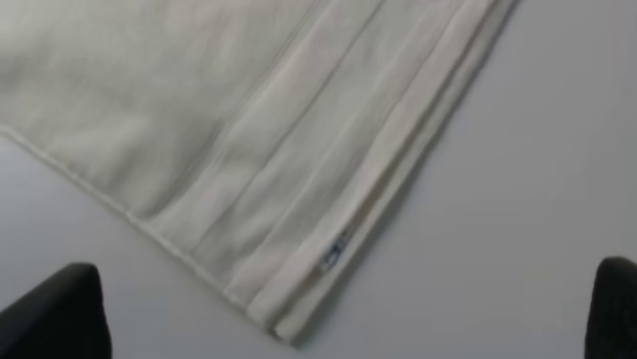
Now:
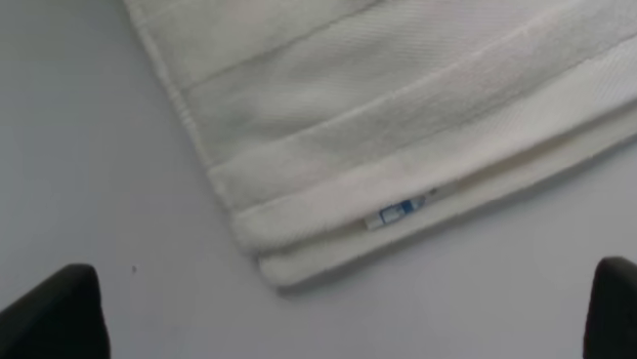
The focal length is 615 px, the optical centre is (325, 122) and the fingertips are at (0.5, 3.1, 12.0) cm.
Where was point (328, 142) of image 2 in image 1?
[279, 238]
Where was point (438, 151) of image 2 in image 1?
[337, 210]
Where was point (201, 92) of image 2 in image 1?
[201, 250]
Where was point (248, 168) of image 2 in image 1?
[244, 277]
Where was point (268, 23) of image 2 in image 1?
[222, 194]
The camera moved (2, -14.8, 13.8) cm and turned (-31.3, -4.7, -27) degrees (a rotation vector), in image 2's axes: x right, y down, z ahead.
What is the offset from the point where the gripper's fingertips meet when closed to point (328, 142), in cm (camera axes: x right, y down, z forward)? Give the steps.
In image 1: (279, 238)
Lens distortion: small
Without the rotation = (279, 238) rotated by (31.3, 4.7, 27) degrees = (360, -120)
Disparity in y = -120 - 142 = -262 px
Pixels from centre = -120 - 122 = -242 px
Depth = (focal length · move down - pixels from centre · move ahead) / disparity = (615 · (-14.8) - (-242) · 13.8) / (-262) = (-9102 - (-3339.6)) / (-262) = -5762.4 / (-262) = 22.0 cm
Right of the camera = (x - centre x) · depth / focal length = (328 - 325) · 22.0 / 615 = 0.1 cm
Down from the camera = (y - centre y) · depth / focal length = (142 - 122) · 22.0 / 615 = 0.7 cm
Offset = (right, down, depth) - fingertips = (0.1, 0.7, 22.0) - (0.5, 3.1, 12.0) = (-0.4, -2.4, 10.0) cm
Between the fingers? no
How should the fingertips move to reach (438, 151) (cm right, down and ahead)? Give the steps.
In image 1: (337, 210)
Lens distortion: small
Without the rotation = (337, 210) rotated by (31.3, 4.7, 27) degrees = (429, -119)
Disparity in y = -119 - 151 = -270 px
Pixels from centre = -119 - 122 = -241 px
Depth = (focal length · move down - pixels from centre · move ahead) / disparity = (615 · (-14.8) - (-241) · 13.8) / (-270) = (-9102 - (-3325.8)) / (-270) = -5776.2 / (-270) = 21.4 cm
Right of the camera = (x - centre x) · depth / focal length = (438 - 325) · 21.4 / 615 = 3.9 cm
Down from the camera = (y - centre y) · depth / focal length = (151 - 122) · 21.4 / 615 = 1.0 cm
Offset = (right, down, depth) - fingertips = (3.9, 1.0, 21.4) - (0.5, 3.1, 12.0) = (3.4, -2.1, 9.4) cm
Between the fingers? no
